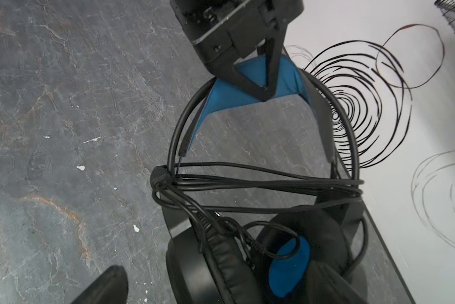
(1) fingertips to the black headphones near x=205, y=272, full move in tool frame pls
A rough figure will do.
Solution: Left 0.01 meters, down 0.06 meters, forward 0.04 meters
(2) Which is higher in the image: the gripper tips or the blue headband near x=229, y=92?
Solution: The blue headband near x=229, y=92
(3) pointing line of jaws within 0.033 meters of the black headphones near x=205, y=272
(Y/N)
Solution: N
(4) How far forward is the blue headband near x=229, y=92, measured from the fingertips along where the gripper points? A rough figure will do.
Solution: 0.13 meters
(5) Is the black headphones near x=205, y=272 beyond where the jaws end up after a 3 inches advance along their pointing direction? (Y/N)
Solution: N
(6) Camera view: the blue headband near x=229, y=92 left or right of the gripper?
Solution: Right
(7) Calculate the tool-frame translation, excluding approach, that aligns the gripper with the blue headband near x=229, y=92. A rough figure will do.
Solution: Right 0.01 meters, up 0.04 meters
